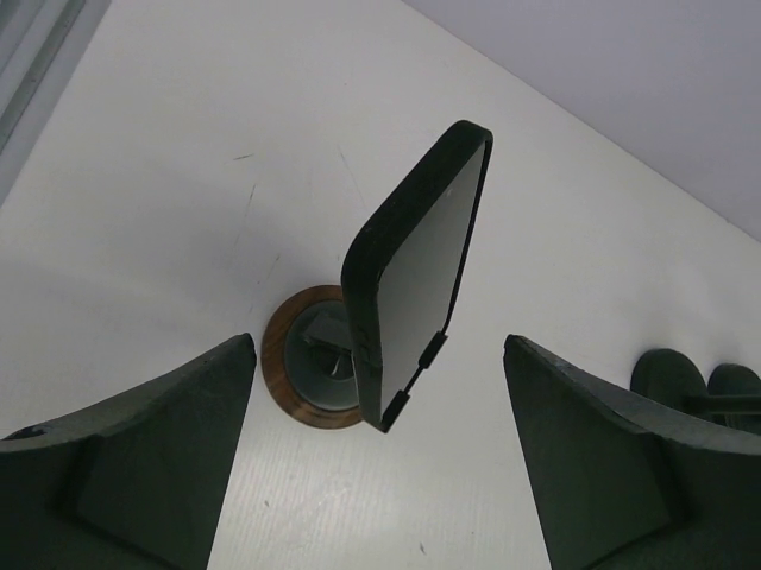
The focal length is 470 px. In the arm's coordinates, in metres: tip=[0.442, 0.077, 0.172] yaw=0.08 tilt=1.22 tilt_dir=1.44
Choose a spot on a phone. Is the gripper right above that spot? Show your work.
Phone: pixel (416, 267)
Spot straight below the gripper: (375, 346)
Error right in the picture ≈ 0.007 m
Error up in the picture ≈ 0.024 m
Picture right, in the arm's axes = (cos(yaw), sin(yaw)) = (cos(0.08), sin(0.08)) = (0.997, 0.080)
Picture up, in the arm's axes = (-sin(yaw), cos(yaw)) = (-0.080, 0.997)
Move = error right × picture right + error up × picture up = 0.007 × (0.997, 0.080) + 0.024 × (-0.080, 0.997) = (0.005, 0.024) m
New position = tip + move = (0.442, 0.077) + (0.005, 0.024) = (0.447, 0.101) m
Length of the move = √(0.005² + 0.024²) = 0.025 m
Lined up (within 0.02 m)? 0.025 ≥ 0.02, so no
